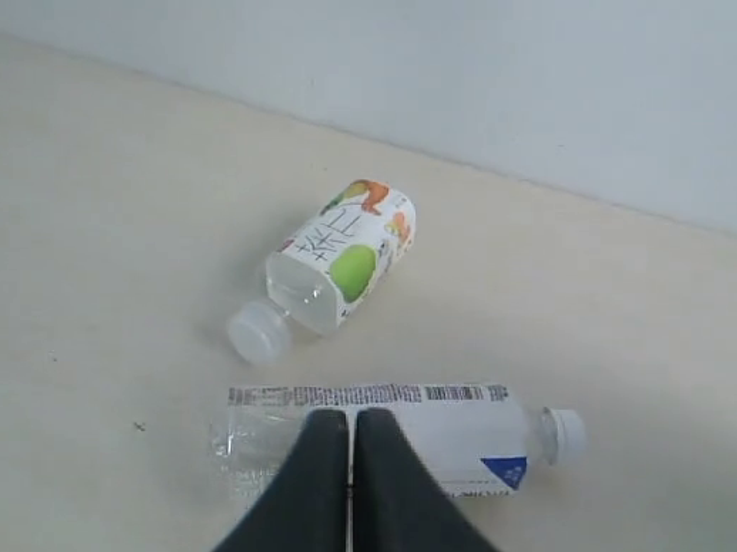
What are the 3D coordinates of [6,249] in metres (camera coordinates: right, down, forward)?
(-0.289, -0.021, 0.556)

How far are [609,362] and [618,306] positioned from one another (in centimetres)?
6.0

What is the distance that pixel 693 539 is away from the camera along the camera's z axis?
402 millimetres

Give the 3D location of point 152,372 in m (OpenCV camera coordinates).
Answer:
(-0.145, 0.065, 0.471)

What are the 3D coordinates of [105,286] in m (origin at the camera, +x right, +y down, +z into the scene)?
(-0.200, 0.008, 0.531)

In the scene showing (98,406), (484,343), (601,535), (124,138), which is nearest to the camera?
(601,535)

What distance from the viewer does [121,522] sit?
0.391 metres

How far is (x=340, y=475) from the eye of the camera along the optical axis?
9.4 cm

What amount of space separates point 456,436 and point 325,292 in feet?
0.446

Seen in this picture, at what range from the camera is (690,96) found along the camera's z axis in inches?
21.69

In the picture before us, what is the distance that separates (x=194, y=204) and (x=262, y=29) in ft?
0.625

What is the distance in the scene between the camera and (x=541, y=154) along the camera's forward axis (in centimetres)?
63.8

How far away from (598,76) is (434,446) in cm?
34.9

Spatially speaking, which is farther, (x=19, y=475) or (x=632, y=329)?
(x=632, y=329)

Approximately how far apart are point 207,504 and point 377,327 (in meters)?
0.174

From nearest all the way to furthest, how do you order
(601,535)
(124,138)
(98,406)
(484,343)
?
1. (601,535)
2. (98,406)
3. (484,343)
4. (124,138)

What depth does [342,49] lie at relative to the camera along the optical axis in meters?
0.649

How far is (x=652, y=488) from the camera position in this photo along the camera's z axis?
425mm

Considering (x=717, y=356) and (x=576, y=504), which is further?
(x=717, y=356)

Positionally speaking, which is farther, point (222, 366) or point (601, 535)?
point (222, 366)

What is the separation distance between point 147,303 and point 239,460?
0.193 metres

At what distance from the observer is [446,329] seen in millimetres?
513

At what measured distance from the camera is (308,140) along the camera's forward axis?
70.1 centimetres
